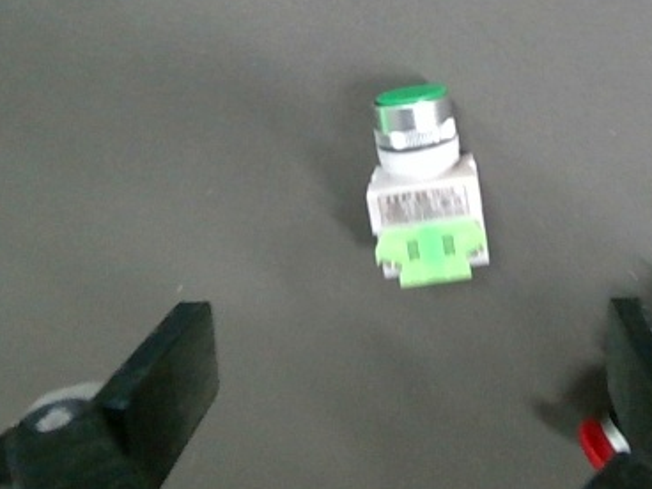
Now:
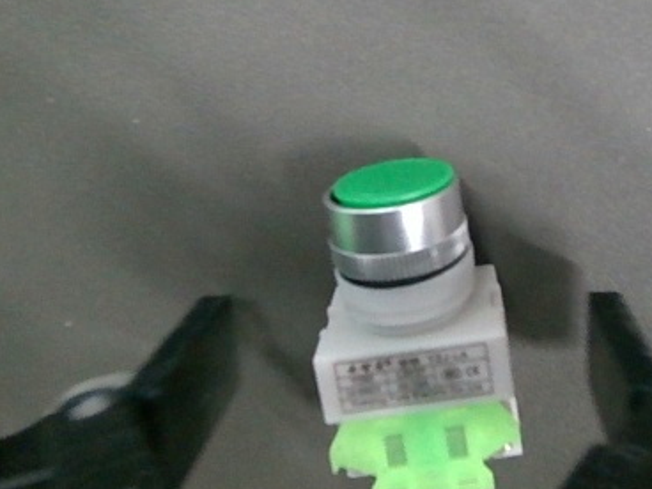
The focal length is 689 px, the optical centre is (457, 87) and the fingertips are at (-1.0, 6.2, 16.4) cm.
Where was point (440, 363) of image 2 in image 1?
[439, 197]
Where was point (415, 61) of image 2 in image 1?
[423, 27]
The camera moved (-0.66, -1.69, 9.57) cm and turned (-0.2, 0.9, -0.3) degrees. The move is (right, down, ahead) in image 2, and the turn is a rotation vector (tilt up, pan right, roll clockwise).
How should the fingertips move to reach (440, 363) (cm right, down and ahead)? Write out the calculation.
In image 1: (439, 197)
Lens distortion: small
Without the rotation = (439, 197) rotated by (0.2, -0.9, 0.3) degrees = (428, 194)
Parallax in y = 194 - 363 = -169 px
Pixels from centre = 194 - 87 = 107 px
Depth = (focal length * move down - pixels from centre * move ahead) / parallax = (689 * (-1.69) - 107 * 9.57) / (-169) = (-1164.41 - 1023.99) / (-169) = -2188.4 / (-169) = 12.9 cm
Right of the camera = (x - centre x) * depth / focal length = (440 - 457) * 12.9 / 689 = -0.3 cm
Down from the camera = (y - centre y) * depth / focal length = (363 - 87) * 12.9 / 689 = 5.2 cm
Offset = (right, down, depth) - fingertips = (-0.3, 5.2, 12.9) - (-1.0, 6.2, 16.4) = (0.7, -1.0, -3.5) cm
If I closed now, would that point be between the fingertips? maybe
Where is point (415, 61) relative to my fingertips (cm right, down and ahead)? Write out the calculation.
In image 1: (423, 27)
Lens distortion: small
Without the rotation = (423, 27) rotated by (0.2, -0.9, 0.3) degrees = (412, 24)
Parallax in y = 24 - 61 = -37 px
Pixels from centre = 24 - 87 = -63 px
Depth = (focal length * move down - pixels from centre * move ahead) / parallax = (689 * (-1.69) - (-63) * 9.57) / (-37) = (-1164.41 - (-602.91)) / (-37) = -561.5 / (-37) = 15.2 cm
Right of the camera = (x - centre x) * depth / focal length = (415 - 457) * 15.2 / 689 = -0.9 cm
Down from the camera = (y - centre y) * depth / focal length = (61 - 87) * 15.2 / 689 = -0.6 cm
Offset = (right, down, depth) - fingertips = (-0.9, -0.6, 15.2) - (-1.0, 6.2, 16.4) = (0.1, -6.8, -1.2) cm
If I closed now, would that point be between the fingertips? no
